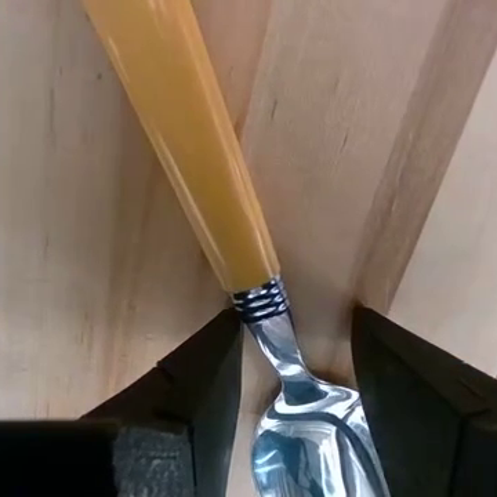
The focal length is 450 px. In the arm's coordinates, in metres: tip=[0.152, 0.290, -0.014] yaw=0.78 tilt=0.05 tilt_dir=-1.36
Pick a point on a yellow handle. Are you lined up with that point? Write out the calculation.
Yellow handle: pixel (148, 28)
Spot straight below the gripper: (303, 326)
Gap right in the picture ≈ -0.029 m
Gap up in the picture ≈ 0.066 m
Picture right, in the arm's axes = (cos(yaw), sin(yaw)) = (cos(0.78), sin(0.78)) = (0.711, 0.703)
Picture up, in the arm's axes = (-sin(yaw), cos(yaw)) = (-0.703, 0.711)
Move = gap right × picture right + gap up × picture up = -0.029 × (0.711, 0.703) + 0.066 × (-0.703, 0.711) = (-0.067, 0.027) m
New position = tip + move = (0.152, 0.290) + (-0.067, 0.027) = (0.085, 0.317) m
Length of the move = √((-0.067)² + 0.027²) = 0.072 m
Lined up (within 0.02 m)? 0.072 ≥ 0.02, so no
